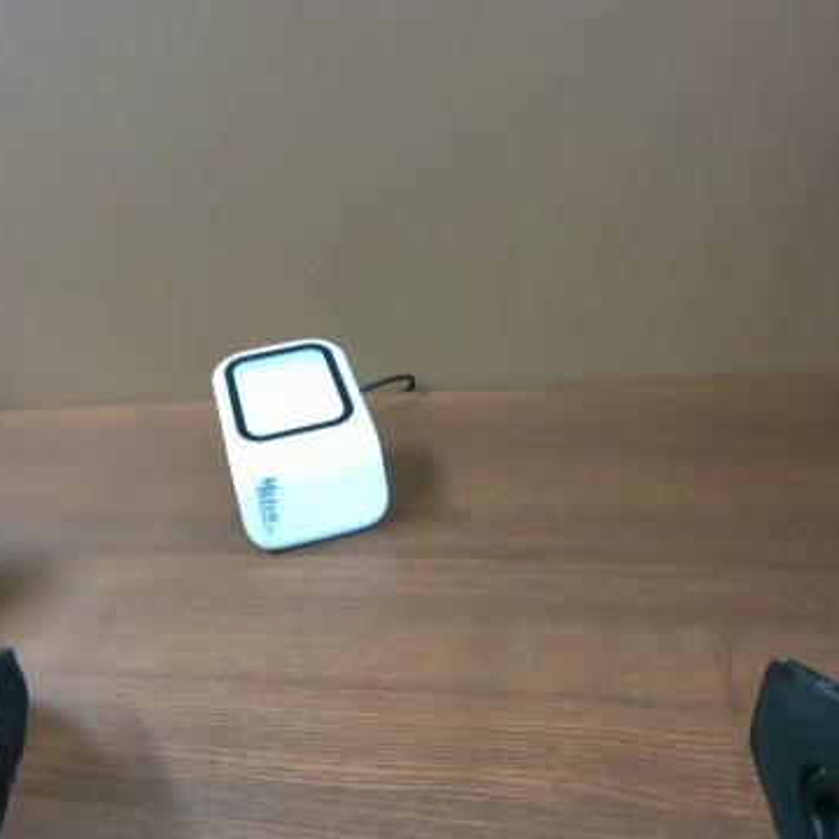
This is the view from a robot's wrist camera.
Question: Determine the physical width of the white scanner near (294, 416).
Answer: About 8.6 cm

